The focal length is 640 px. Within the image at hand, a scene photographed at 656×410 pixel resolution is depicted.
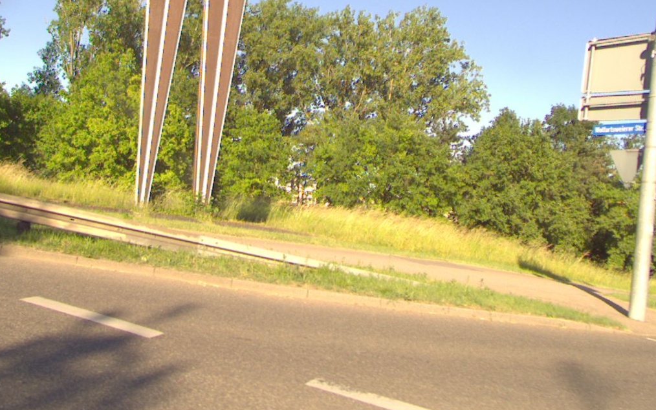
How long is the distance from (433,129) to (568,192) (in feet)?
52.8

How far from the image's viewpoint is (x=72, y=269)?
7878 millimetres

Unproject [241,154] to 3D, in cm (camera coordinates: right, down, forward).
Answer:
(-762, -428, 5541)

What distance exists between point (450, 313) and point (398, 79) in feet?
212

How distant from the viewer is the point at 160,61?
68.7 ft

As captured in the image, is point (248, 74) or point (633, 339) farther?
point (248, 74)

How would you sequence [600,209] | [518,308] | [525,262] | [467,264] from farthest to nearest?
1. [600,209]
2. [525,262]
3. [467,264]
4. [518,308]

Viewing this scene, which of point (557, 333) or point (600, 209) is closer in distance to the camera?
point (557, 333)

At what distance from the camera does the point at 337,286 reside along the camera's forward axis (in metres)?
9.06

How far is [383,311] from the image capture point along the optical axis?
860 centimetres

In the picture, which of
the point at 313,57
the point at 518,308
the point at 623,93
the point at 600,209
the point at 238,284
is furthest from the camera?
the point at 313,57

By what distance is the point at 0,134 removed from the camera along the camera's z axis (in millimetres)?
53702

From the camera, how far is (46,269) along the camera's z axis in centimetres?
767

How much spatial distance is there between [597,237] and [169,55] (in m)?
61.8

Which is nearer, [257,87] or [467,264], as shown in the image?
[467,264]

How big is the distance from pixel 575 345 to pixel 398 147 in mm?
50599

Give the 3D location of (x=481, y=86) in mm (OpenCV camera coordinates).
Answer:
(19057, -14374, 81611)

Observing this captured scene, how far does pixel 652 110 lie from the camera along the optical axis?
1251 cm

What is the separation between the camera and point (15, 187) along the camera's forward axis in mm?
20541

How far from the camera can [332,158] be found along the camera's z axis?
2374 inches

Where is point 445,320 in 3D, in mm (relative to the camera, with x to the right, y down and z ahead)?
(1518, 1452, 8647)

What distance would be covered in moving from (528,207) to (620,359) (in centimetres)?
5326

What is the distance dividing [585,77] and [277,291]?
9.20m
